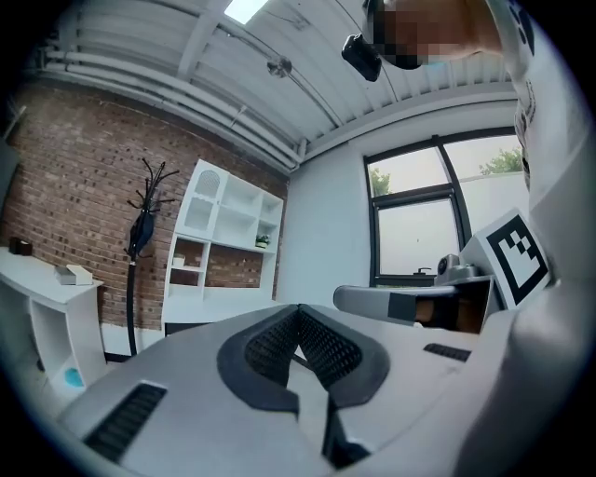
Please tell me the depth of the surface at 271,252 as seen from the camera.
1.53 m
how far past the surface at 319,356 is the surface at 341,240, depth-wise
1.34 m
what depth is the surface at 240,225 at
1.53 m
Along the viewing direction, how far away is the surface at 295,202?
2.04 m
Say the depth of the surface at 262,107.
1.41 m
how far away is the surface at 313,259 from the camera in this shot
1.60 m
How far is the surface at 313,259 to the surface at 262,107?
2.01 m
